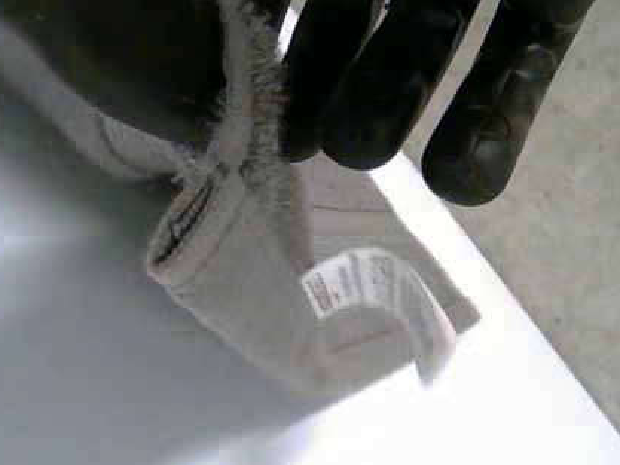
Given 20 centimeters, is pixel (381, 406) nearer the camera than that? True or false? Answer: False
Range to pixel (570, 459)? Tell me briefly. Answer: Pixel (570, 459) is at a depth of 45.9 centimeters.
Quick one: depth of pixel (552, 327)? Tell me briefly. Answer: The distance between the lens and pixel (552, 327) is 58.0 centimeters.
Along the viewing direction, how far away is pixel (607, 46)? Tell me briefly. Answer: Along the camera's viewing axis, pixel (607, 46) is 51.7 centimeters out.
